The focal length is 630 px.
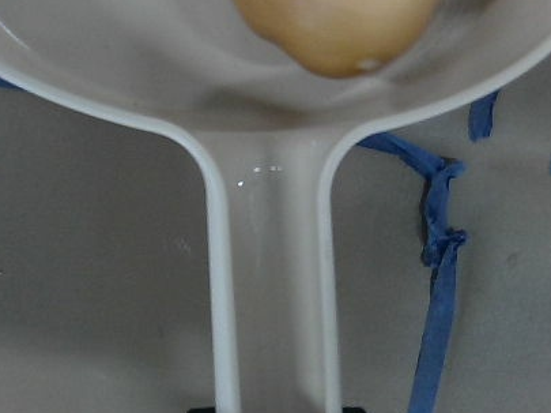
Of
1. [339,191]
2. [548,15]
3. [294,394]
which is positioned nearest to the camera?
[294,394]

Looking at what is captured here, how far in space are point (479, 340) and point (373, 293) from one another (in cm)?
4.5

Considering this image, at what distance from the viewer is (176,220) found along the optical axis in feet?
0.74

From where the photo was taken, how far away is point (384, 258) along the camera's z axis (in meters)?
0.24

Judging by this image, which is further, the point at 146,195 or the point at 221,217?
the point at 146,195

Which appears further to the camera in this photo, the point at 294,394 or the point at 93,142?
the point at 93,142

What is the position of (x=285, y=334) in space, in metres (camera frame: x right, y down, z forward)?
(0.002, 0.029, 0.145)

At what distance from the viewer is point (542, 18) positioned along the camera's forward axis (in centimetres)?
18.4

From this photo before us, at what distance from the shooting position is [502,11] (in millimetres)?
200

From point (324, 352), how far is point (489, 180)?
0.13 meters

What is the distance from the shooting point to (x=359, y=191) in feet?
0.77

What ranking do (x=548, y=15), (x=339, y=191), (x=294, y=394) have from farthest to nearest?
(x=339, y=191) > (x=548, y=15) > (x=294, y=394)

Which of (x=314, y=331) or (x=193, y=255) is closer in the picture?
(x=314, y=331)

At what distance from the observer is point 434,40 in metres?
0.21

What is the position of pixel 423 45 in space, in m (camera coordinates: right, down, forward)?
(0.048, -0.052, 0.212)

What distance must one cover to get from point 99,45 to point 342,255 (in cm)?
11.2

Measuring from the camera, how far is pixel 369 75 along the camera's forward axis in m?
0.21

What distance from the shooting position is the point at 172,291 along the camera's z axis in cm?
22.8

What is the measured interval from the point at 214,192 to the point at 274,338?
36 mm

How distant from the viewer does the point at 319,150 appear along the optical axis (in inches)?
5.89

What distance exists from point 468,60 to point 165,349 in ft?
0.46

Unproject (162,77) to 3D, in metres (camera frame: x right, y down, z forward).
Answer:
(-0.037, -0.042, 0.205)

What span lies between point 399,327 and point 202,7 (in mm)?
136
